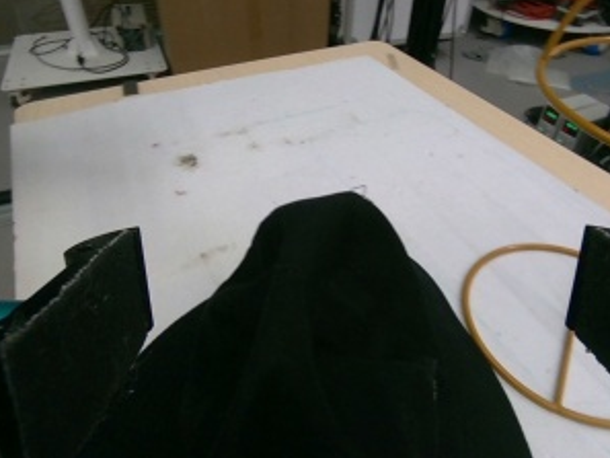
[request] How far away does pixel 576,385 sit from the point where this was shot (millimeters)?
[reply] 285
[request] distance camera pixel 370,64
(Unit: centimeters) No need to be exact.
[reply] 68
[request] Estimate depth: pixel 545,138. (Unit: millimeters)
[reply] 543
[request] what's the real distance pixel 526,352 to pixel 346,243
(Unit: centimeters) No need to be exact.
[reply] 18
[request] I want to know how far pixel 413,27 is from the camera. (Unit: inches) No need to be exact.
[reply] 58
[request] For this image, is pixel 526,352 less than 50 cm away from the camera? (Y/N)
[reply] Y
